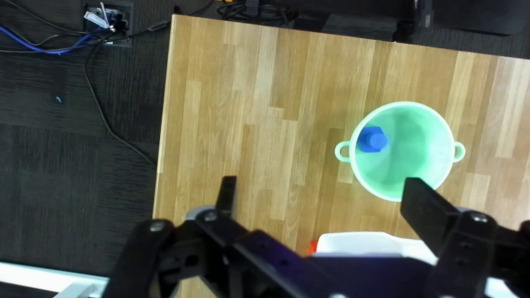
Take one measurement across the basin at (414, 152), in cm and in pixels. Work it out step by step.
Real span ≈ 15.7 cm
Edges: (363, 187), (440, 115)
Span in the image = √((440 − 363)² + (187 − 115)²) = 105 px
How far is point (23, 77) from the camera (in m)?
1.300
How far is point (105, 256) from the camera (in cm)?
139.1
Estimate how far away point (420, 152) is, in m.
0.518
